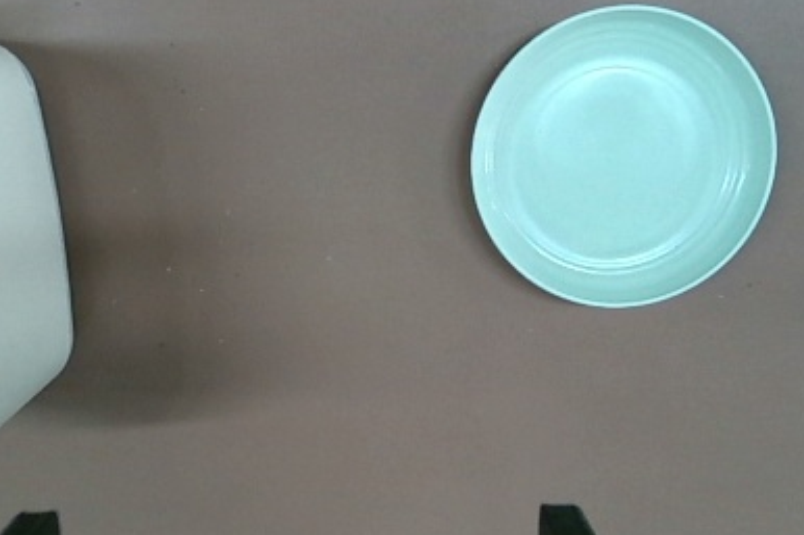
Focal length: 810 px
Is the mint-green plate at [625, 134] narrower than 38 cm or not?
Yep.
Would the mint-green plate at [625, 134] need to be nudged right or left to be horizontally centred in the image?
Left.
